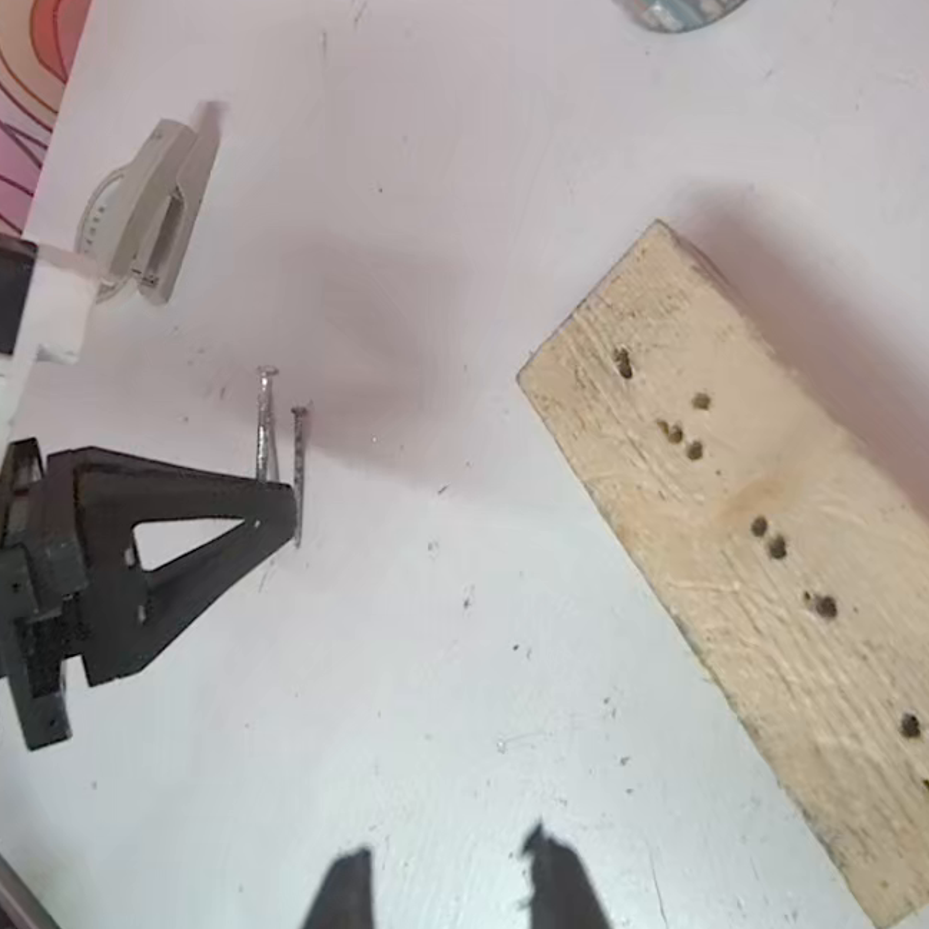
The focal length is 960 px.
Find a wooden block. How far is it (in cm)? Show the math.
Location: (846, 630)
Endpoints: (700, 660), (895, 487)
Apparent size = sqrt((895 - 700)^2 + (660 - 487)^2) = 261 px
Actual size ≈ 7.8 cm
Depth = focal length * actual size / apparent size = 960 * 7.8 / 261 = 28.7 cm
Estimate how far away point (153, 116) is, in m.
0.670
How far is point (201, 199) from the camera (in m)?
0.615
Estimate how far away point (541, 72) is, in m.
0.456
